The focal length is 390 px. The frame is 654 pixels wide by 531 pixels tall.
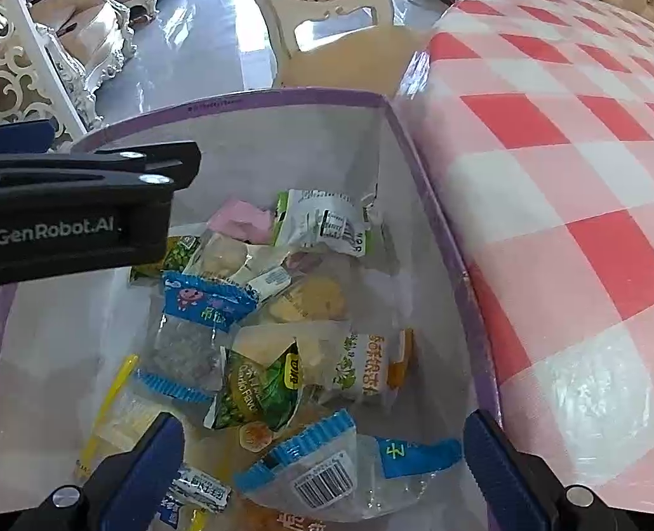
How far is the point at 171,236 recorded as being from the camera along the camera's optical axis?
30.9 cm

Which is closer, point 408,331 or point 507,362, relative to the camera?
point 507,362

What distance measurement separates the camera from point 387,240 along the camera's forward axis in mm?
305

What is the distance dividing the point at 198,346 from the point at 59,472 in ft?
0.43

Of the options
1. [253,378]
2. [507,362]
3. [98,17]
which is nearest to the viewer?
[507,362]

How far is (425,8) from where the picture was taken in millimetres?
2276

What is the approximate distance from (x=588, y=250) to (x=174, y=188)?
176 mm

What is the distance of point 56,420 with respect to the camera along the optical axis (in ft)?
0.65

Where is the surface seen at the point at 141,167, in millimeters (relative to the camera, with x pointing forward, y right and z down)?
(100, -52, -29)

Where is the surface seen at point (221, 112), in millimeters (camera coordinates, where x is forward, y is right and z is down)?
(262, -75, -112)

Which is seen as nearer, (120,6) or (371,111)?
(371,111)

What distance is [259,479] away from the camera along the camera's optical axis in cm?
15.9

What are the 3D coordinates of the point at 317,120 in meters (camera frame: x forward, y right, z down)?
(0.272, -0.007, -0.106)

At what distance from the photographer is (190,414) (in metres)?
0.22

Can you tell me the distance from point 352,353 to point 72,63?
1.80m

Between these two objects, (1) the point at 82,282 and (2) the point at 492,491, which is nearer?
(2) the point at 492,491

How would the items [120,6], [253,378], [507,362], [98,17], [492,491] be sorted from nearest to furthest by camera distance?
[492,491] < [507,362] < [253,378] < [98,17] < [120,6]

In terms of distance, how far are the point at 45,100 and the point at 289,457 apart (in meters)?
1.72

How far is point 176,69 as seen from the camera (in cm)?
186.0

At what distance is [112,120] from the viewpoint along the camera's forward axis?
1.61 m

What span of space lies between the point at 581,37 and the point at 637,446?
17.88 inches

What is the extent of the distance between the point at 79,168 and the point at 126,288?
241mm

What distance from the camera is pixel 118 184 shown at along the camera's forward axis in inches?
3.11
